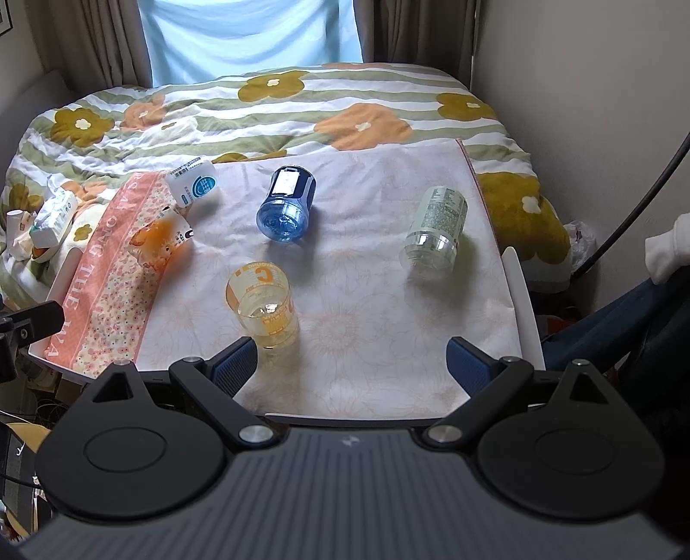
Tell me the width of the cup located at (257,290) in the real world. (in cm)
5.3 centimetres

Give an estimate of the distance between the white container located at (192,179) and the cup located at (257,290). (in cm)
25.5 centimetres

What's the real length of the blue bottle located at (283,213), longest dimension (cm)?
9.9 centimetres

